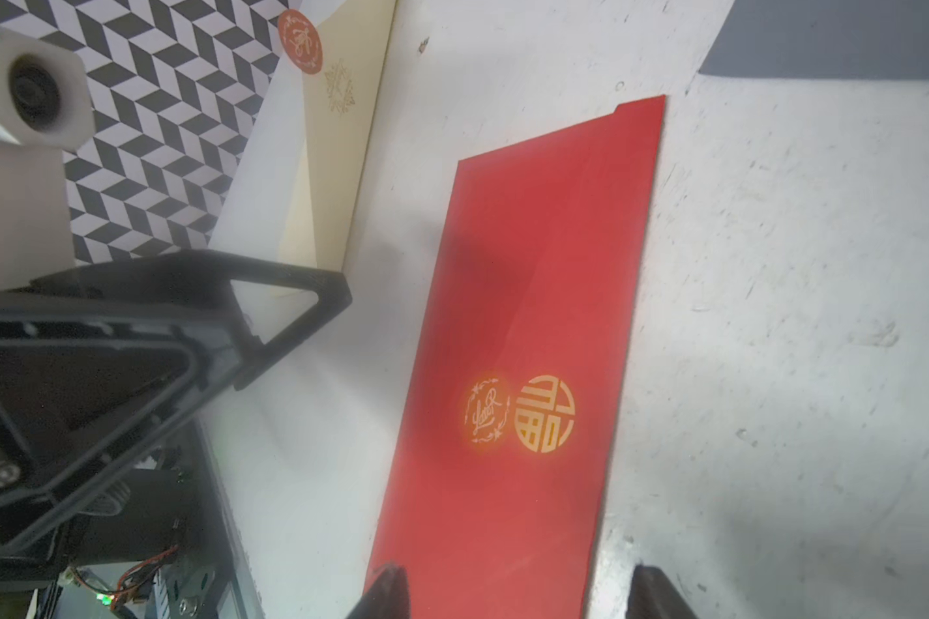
How much does the wrist need to advance for the fingertips to be even with the round orange seal seen at (300,38)? Give it in centimeters.
Answer:
22.2
Where does the round orange seal seen at (300,38) sit laterally compared with the fingertips? Give it in centimeters. Positive means right.
Answer:
-10.9
